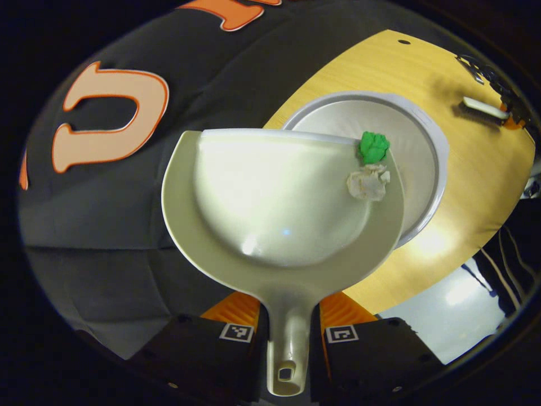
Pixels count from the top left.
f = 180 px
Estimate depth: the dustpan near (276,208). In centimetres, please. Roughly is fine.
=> 15 centimetres
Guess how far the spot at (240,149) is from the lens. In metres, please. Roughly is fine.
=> 0.15 metres
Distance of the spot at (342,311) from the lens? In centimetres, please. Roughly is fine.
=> 8 centimetres
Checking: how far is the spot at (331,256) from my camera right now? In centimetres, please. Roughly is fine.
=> 13 centimetres
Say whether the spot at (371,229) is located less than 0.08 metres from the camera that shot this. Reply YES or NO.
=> NO
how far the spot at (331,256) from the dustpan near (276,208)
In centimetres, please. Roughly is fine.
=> 6 centimetres
